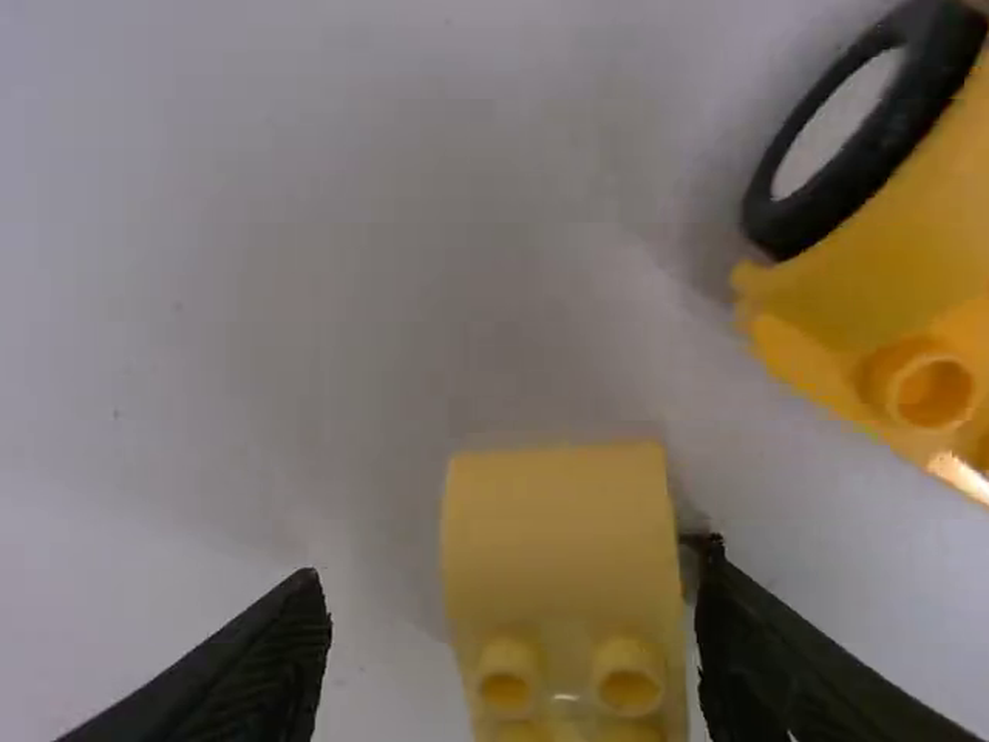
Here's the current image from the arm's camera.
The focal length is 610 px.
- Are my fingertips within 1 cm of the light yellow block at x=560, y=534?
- no
